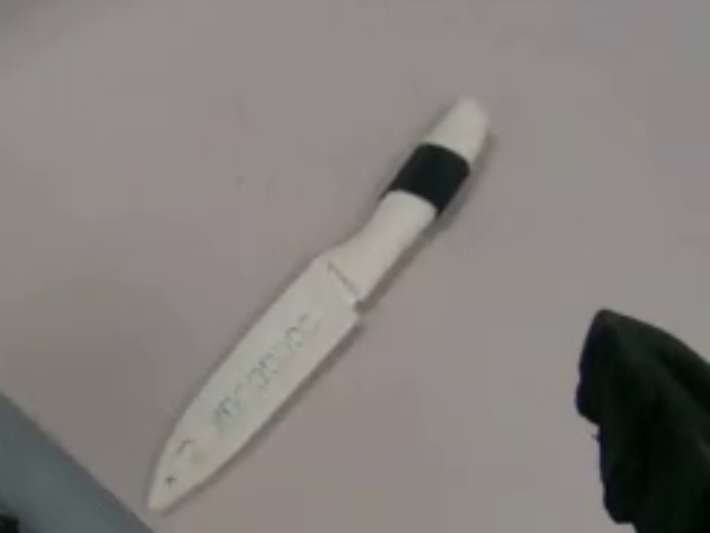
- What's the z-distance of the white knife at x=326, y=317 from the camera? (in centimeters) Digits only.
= 30.6
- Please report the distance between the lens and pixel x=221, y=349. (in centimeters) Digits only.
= 30.9
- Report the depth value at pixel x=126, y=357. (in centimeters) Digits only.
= 30.6
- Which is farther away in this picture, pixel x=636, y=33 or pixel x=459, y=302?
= pixel x=636, y=33
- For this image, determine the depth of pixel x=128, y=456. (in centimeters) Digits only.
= 29.0
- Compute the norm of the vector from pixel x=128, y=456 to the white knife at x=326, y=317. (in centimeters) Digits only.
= 7.6
